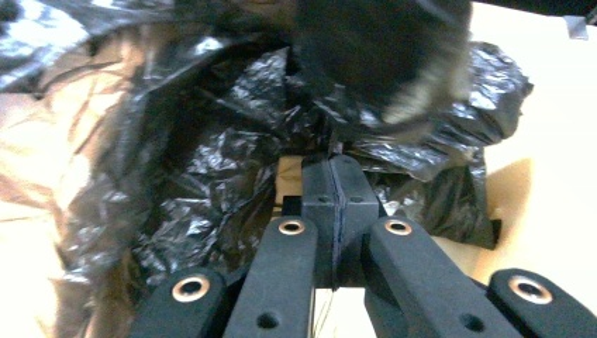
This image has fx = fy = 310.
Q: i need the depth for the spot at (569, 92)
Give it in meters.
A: 0.303 m.
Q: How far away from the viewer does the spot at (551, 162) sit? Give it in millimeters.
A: 263 mm.
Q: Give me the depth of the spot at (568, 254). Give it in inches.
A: 8.7 in.
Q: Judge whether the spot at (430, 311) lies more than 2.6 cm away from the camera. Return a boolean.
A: True
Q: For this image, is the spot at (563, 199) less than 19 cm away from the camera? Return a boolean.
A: False
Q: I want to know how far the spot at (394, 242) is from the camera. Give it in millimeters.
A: 66 mm.
